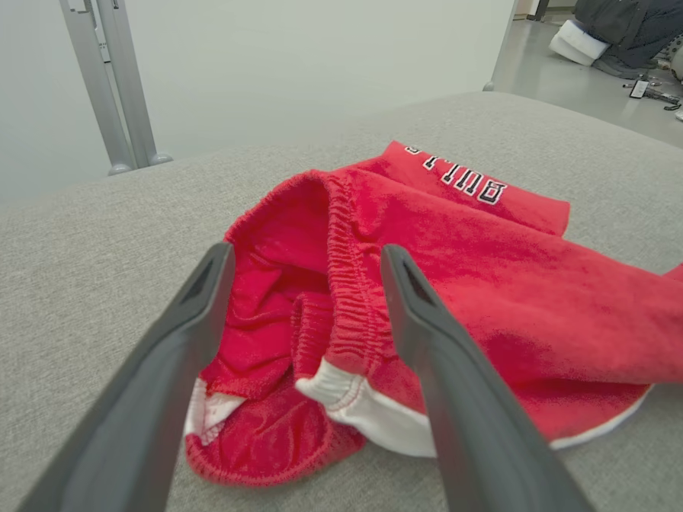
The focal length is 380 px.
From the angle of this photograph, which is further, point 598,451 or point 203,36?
point 203,36

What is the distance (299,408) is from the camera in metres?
0.152

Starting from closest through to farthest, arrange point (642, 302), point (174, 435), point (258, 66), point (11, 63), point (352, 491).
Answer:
point (174, 435)
point (352, 491)
point (642, 302)
point (11, 63)
point (258, 66)

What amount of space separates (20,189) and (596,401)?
693 millimetres

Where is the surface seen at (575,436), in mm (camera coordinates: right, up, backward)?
(92, -72, -160)

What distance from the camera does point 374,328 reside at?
0.132 meters

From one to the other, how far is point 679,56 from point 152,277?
3.115m

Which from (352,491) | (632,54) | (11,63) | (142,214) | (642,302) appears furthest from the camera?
(632,54)

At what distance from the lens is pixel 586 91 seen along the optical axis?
2.135 m

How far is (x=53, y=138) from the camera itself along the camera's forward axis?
19.35 inches

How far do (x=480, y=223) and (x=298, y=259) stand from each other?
8.3 cm

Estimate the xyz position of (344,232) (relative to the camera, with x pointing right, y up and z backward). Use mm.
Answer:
(1, 10, -149)

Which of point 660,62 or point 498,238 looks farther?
point 660,62

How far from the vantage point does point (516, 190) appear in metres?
0.213

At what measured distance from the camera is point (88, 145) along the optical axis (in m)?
0.528

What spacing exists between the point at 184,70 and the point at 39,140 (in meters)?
0.242

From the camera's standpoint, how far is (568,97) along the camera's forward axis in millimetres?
2046

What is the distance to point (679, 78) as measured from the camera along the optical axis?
2219mm

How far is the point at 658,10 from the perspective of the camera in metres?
2.032

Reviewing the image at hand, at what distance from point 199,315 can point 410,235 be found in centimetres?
11.0

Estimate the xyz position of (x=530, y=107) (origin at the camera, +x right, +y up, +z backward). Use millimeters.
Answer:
(265, 209, -542)

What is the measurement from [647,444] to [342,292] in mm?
165
